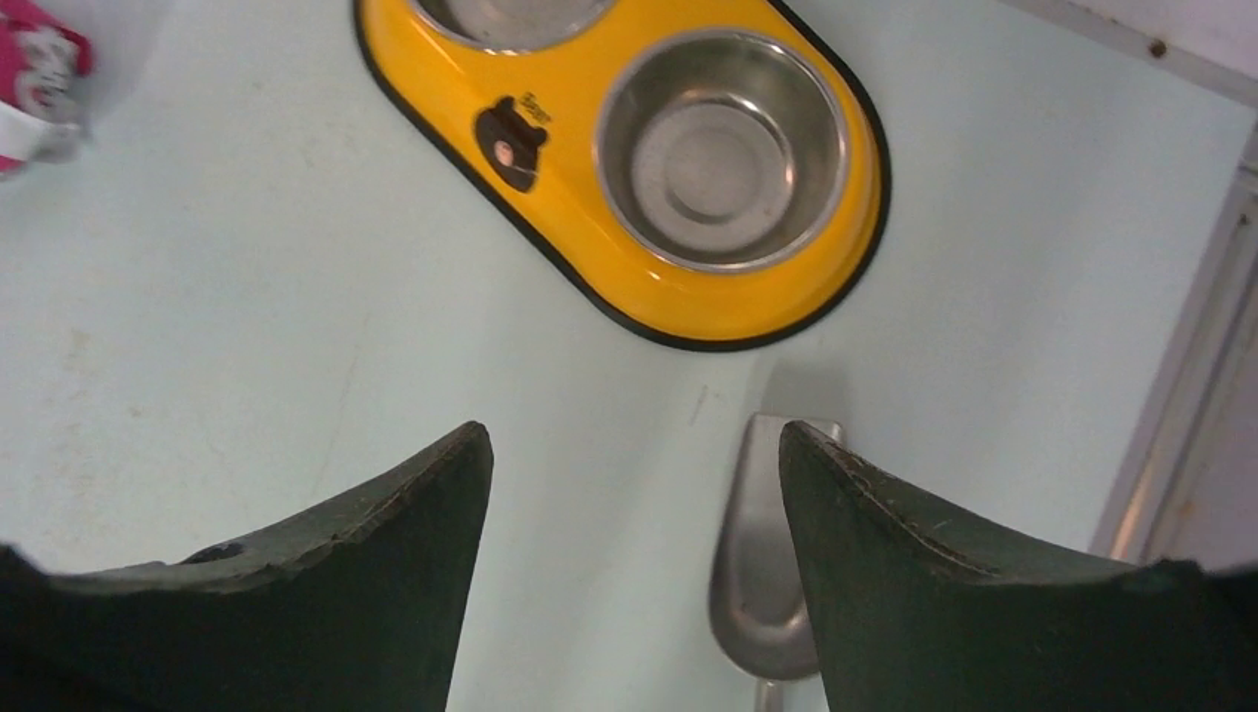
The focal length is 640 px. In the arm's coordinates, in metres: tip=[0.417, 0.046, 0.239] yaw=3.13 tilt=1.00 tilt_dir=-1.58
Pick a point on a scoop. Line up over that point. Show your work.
Scoop: at (763, 580)
Spot straight below the gripper: (636, 431)
Gap right in the image ≈ 0.072 m
Gap up in the image ≈ -0.086 m
Image right, in the arm's axes = (cos(yaw), sin(yaw)) = (cos(3.13), sin(3.13)) = (-1.000, 0.012)
Image up, in the arm's axes = (-sin(yaw), cos(yaw)) = (-0.012, -1.000)
Move = gap right * image right + gap up * image up = 0.072 * (-1.000, 0.012) + (-0.086) * (-0.012, -1.000) = (-0.071, 0.087) m
Target = tip + move = (0.417, 0.046) + (-0.071, 0.087) = (0.346, 0.133) m
Length of the move = sqrt((-0.071)^2 + 0.087^2) = 0.112 m
Lined up already (within 0.02 m)? 0.112 >= 0.02, so no
